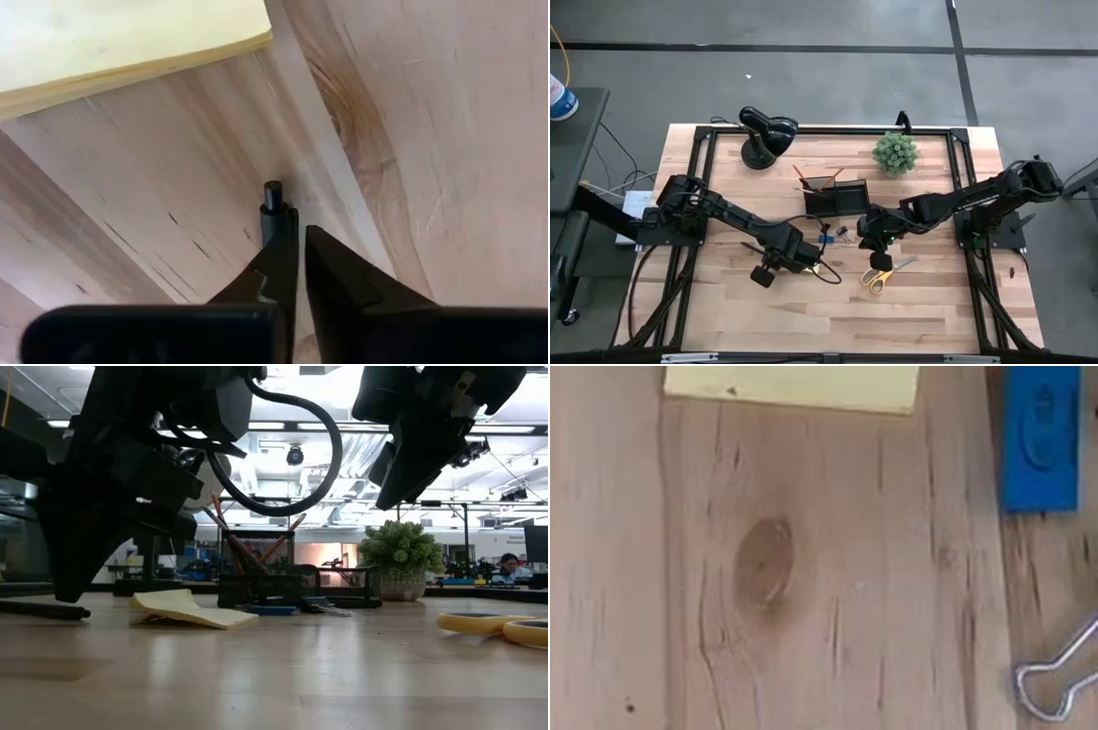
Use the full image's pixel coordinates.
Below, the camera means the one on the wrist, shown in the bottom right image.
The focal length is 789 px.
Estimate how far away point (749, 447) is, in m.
0.233
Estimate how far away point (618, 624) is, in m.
0.229
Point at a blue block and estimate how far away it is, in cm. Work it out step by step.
Pixel: (1040, 428)
Edges: (1004, 431), (1079, 431)
Size in the image = 1079 - 1004 = 75 px
Actual size ~ 1.9 cm
Depth = focal length * actual size / size in the image = 789 * 1.9 / 75 = 20.0 cm
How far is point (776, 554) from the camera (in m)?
0.224
